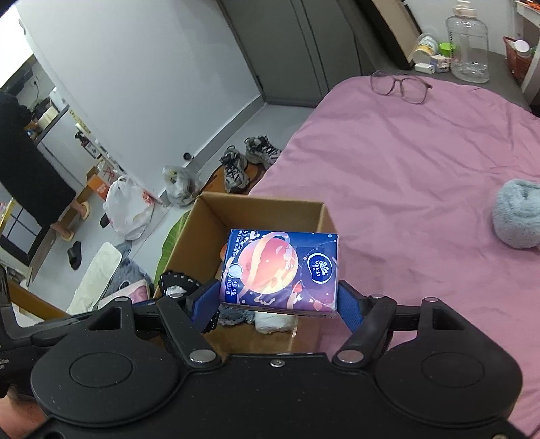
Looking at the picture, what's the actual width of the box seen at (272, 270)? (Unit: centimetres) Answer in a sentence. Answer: The width across the box seen at (272, 270) works out to 6.1 cm.
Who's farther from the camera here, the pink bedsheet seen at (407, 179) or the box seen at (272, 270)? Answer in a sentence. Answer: Of the pink bedsheet and the box seen at (272, 270), the one sitting further away is the pink bedsheet.
